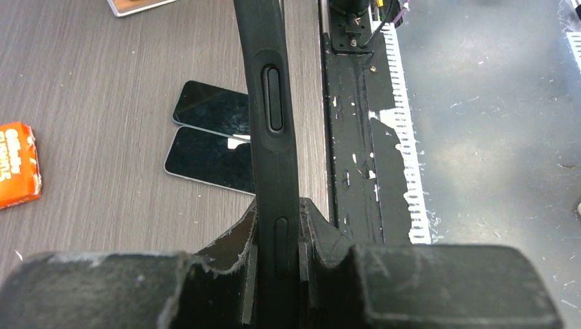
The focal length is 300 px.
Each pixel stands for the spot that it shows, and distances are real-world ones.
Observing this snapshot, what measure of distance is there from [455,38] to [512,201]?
29.3 cm

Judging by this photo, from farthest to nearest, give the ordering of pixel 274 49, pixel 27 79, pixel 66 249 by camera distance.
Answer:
pixel 27 79
pixel 66 249
pixel 274 49

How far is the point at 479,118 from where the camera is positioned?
472 mm

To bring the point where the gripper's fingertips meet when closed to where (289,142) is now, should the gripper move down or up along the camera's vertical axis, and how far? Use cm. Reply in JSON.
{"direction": "up", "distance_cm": 2.5}

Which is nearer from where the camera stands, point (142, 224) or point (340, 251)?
point (340, 251)

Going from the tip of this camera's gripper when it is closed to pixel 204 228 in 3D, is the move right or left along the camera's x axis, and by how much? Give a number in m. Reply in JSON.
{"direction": "left", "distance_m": 0.107}

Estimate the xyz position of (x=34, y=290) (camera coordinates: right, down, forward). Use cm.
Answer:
(-2.7, 1.3, 3.1)

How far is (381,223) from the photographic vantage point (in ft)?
1.325

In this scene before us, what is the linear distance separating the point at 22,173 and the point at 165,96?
0.196m

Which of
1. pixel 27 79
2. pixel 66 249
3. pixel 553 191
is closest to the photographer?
pixel 66 249

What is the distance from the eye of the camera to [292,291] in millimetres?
86

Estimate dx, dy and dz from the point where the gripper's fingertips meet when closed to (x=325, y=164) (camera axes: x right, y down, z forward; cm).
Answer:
(5.4, -2.0, 27.6)

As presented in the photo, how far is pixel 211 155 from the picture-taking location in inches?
15.85

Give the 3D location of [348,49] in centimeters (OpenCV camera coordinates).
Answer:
(9.5, -19.0, 48.2)

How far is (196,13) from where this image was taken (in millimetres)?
483

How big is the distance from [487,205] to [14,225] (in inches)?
24.67

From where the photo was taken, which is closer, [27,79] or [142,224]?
[142,224]

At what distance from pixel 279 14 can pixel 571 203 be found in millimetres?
566

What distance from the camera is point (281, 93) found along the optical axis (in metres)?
0.080

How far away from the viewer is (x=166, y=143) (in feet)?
1.344

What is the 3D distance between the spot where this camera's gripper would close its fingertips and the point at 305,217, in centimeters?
4.0

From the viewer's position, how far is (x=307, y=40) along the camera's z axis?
49.0 cm

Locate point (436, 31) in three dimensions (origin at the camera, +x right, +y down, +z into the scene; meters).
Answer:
(0.260, -0.238, 0.522)

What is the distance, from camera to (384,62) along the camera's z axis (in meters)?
0.487

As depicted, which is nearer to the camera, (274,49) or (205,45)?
(274,49)

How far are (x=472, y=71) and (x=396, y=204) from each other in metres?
0.284

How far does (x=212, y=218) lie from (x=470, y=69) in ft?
1.594
